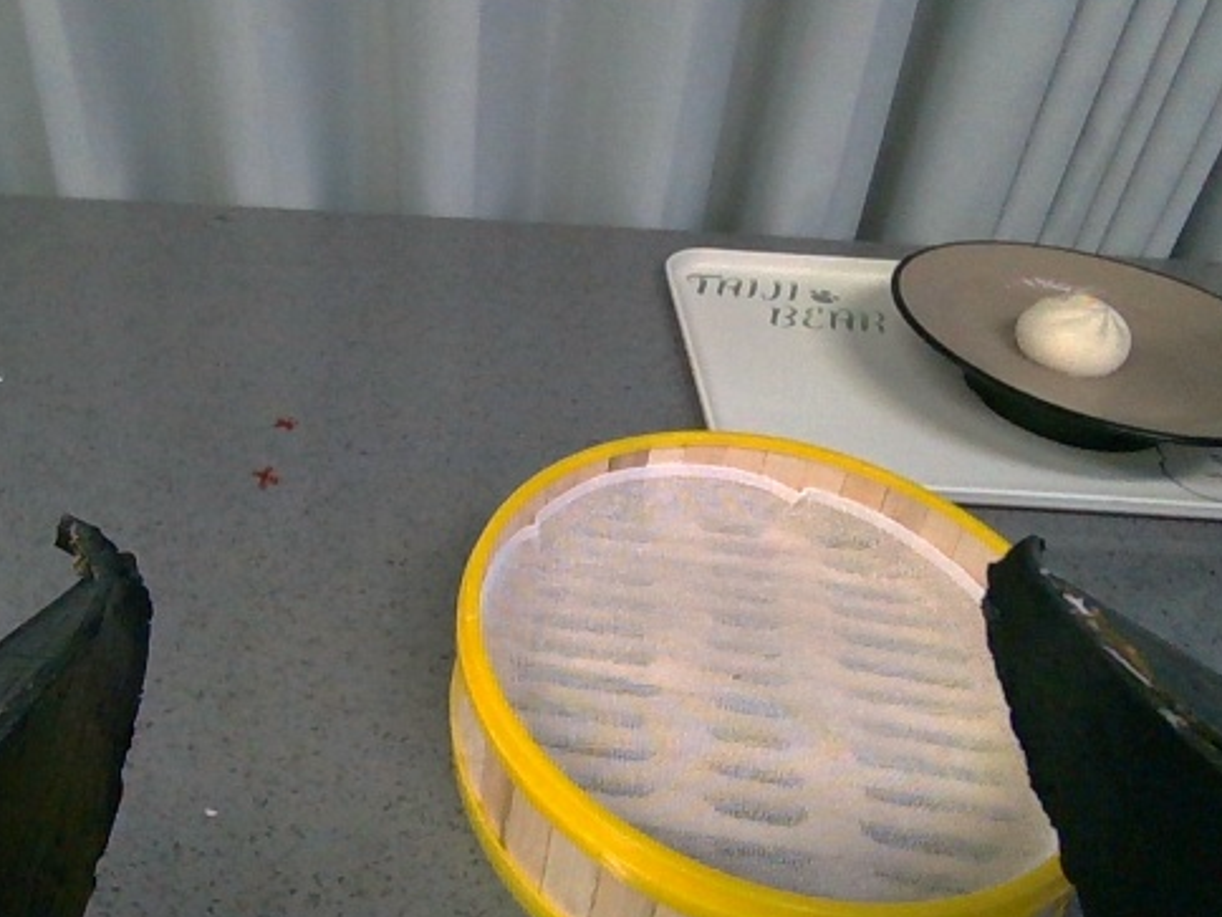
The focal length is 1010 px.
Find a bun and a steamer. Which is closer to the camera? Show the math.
Bun: pixel (1069, 329), depth ≈ 57.2 cm
Steamer: pixel (748, 693), depth ≈ 36.9 cm
Depths: 36.9 < 57.2
Closer to the camera: steamer
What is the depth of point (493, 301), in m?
0.683
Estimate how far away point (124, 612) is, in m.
0.089
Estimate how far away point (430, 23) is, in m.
0.708
